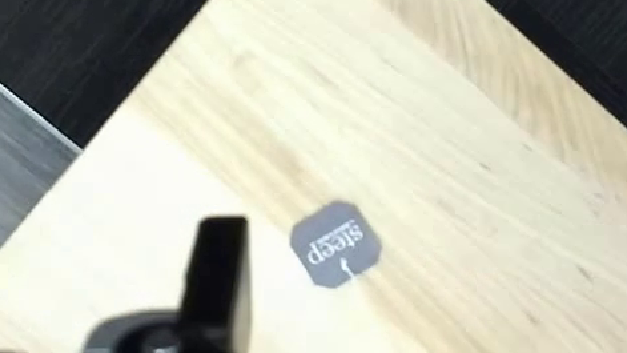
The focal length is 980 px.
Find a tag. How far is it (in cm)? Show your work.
Position in the image: (337, 244)
Opposite edges: (302, 264), (368, 224)
Span in the image = sqrt((368 - 302)^2 + (264 - 224)^2) = 77 px
Actual span ≈ 2.8 cm
Distance from the camera = focal length * actual span / span in the image = 980 * 2.8 / 77 = 35.6 cm
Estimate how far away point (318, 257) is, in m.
0.355
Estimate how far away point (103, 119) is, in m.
1.231
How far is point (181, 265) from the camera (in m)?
0.355
